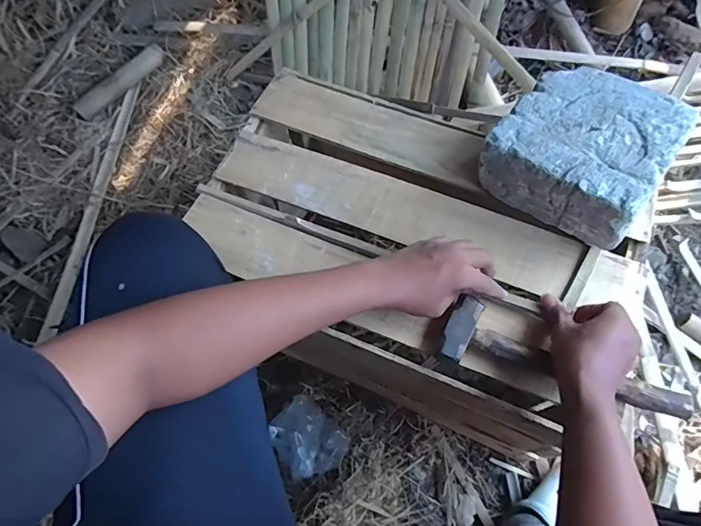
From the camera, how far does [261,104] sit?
2.326 ft

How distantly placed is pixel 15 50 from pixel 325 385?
1.075 m

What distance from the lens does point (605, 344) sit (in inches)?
17.45

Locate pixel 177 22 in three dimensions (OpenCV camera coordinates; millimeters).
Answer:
(-403, -564, 1104)

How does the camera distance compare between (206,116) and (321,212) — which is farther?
(206,116)

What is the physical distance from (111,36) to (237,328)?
3.463 feet

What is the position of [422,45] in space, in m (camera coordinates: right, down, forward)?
(0.150, -0.447, 0.940)

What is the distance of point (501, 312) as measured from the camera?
21.87 inches

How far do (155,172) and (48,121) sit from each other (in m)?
0.267

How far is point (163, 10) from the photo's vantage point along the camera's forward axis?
1141 mm

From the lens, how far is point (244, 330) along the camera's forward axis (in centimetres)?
39.9

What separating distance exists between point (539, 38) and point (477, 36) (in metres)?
0.338

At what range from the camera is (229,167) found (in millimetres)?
663

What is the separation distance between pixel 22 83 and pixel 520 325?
1252 millimetres

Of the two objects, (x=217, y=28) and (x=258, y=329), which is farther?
(x=217, y=28)

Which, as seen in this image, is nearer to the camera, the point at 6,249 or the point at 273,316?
the point at 273,316

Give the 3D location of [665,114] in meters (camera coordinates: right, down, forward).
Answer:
(0.376, -0.177, 0.528)

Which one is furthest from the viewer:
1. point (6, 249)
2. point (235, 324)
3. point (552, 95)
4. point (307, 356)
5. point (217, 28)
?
point (217, 28)

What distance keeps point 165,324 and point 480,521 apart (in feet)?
2.160

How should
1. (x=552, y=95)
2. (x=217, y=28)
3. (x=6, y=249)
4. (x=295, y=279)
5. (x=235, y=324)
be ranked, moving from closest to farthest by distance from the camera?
(x=235, y=324) → (x=295, y=279) → (x=552, y=95) → (x=6, y=249) → (x=217, y=28)

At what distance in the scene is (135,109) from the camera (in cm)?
108.0

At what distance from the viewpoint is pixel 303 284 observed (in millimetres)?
444

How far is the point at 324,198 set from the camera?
0.634 meters
